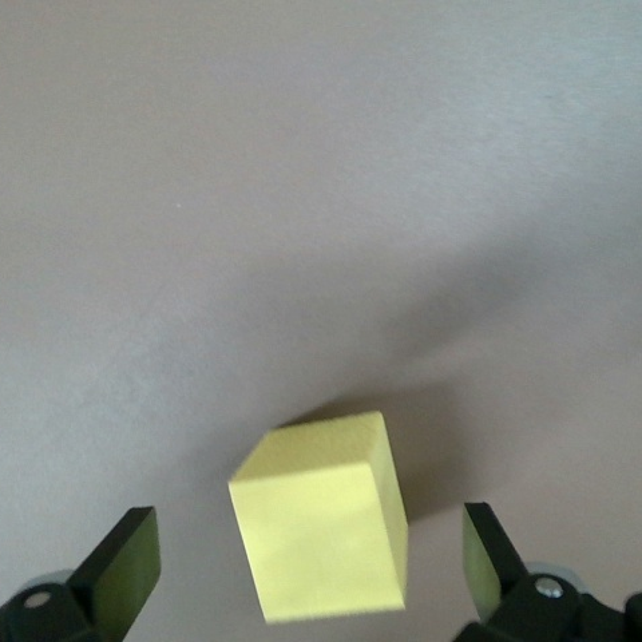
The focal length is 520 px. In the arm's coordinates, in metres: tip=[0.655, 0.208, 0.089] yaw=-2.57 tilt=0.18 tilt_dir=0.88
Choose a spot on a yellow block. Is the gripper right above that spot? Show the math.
Yellow block: pixel (314, 494)
Spot straight below the gripper: (339, 448)
Offset right in the image ~ -0.008 m
Offset up in the image ~ -0.014 m
Image right, in the arm's axes = (cos(yaw), sin(yaw)) = (cos(-2.57), sin(-2.57)) = (-0.841, -0.541)
Image up, in the arm's axes = (-sin(yaw), cos(yaw)) = (0.541, -0.841)
Move = offset right * image right + offset up * image up = -0.008 * (-0.841, -0.541) + (-0.014) * (0.541, -0.841) = (-0.001, 0.016) m
Target = tip + move = (0.655, 0.208) + (-0.001, 0.016) = (0.654, 0.224) m
Distance to move = sqrt((-0.001)**2 + 0.016**2) = 0.016 m
Lined up (within 0.02 m)? 0.016 < 0.02, so yes
